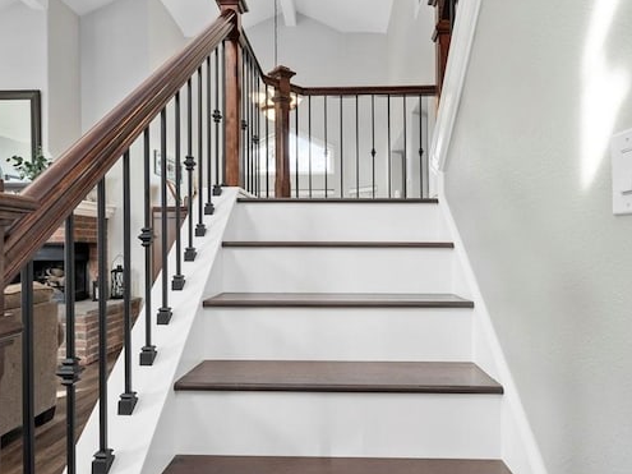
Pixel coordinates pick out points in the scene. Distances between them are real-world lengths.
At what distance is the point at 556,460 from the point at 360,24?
858 centimetres

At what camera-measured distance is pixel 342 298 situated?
1.68 m

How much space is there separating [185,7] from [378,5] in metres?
2.90

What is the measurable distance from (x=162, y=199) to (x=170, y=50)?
20.8ft

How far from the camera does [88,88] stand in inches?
246

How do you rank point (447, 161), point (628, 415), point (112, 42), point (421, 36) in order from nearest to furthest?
point (628, 415), point (447, 161), point (421, 36), point (112, 42)

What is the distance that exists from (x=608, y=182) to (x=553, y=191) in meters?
0.21

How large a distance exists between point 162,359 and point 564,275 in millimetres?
989

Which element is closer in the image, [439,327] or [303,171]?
[439,327]

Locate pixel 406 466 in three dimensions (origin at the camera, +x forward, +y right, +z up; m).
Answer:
(1.21, 0.22, -0.57)

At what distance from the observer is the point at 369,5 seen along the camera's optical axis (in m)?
7.81

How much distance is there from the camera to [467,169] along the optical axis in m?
1.73

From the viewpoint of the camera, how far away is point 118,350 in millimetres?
4920

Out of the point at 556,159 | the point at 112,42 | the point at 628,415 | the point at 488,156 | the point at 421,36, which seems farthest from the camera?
the point at 112,42

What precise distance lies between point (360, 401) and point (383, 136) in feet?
23.9

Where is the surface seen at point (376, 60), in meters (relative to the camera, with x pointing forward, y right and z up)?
(8.74, 1.05, 3.07)

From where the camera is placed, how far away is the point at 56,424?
2.61m

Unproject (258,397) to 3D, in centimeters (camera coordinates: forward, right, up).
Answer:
(130, -15, -42)

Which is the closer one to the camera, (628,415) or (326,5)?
(628,415)

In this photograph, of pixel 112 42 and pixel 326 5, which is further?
pixel 326 5

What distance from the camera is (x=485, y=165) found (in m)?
1.51

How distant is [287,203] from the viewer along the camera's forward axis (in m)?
2.18

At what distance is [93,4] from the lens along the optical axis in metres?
6.18
